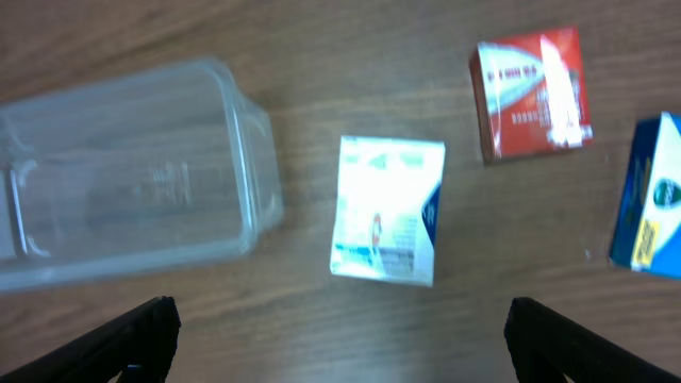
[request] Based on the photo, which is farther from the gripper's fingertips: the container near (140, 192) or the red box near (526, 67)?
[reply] the container
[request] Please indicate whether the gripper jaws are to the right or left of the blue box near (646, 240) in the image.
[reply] left
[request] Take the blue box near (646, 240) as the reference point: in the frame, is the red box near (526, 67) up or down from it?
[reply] up
